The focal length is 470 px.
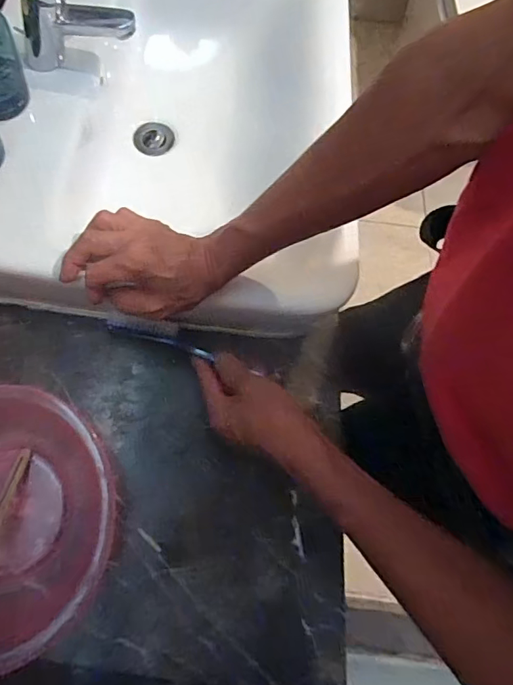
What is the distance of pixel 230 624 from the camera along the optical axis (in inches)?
18.62

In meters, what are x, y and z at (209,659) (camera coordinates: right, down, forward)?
(-0.047, 0.254, 0.461)

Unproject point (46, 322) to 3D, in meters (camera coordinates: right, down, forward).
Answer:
(-0.232, -0.023, 0.498)

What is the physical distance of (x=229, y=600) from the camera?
0.477 m

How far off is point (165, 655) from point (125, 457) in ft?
0.507

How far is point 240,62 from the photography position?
0.583 meters

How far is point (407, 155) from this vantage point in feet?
0.986

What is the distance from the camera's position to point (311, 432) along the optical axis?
0.409m

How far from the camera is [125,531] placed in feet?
1.539

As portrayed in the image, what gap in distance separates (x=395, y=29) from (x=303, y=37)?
1.034 meters

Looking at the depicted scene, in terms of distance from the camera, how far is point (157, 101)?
1.915ft

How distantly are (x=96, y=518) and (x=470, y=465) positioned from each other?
1.037 feet

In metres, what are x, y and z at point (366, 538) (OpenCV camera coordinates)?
(0.067, 0.123, 0.369)

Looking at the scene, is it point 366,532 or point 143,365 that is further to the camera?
point 143,365

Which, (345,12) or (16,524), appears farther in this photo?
(345,12)

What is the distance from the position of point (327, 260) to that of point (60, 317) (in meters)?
0.291

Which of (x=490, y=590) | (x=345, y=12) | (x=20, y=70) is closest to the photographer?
(x=490, y=590)

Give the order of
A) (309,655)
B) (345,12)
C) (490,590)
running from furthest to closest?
(345,12)
(309,655)
(490,590)

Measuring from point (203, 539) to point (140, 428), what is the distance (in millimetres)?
114

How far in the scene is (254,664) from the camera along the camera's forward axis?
0.471 metres

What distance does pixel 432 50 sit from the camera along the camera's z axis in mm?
273

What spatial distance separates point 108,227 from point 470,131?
0.918 ft

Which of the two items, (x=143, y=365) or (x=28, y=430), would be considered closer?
(x=28, y=430)
